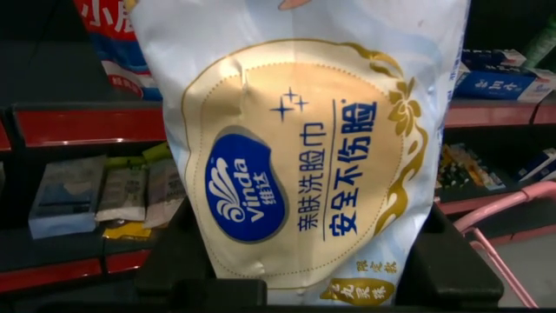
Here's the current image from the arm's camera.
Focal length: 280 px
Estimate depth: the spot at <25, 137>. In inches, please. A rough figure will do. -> 12 inches.
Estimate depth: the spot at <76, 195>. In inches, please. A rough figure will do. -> 25 inches.
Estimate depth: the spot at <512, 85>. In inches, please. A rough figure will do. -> 21 inches.
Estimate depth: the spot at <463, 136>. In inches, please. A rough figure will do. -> 41 inches.
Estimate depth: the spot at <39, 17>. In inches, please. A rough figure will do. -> 17 inches.
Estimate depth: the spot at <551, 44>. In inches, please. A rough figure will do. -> 22 inches.
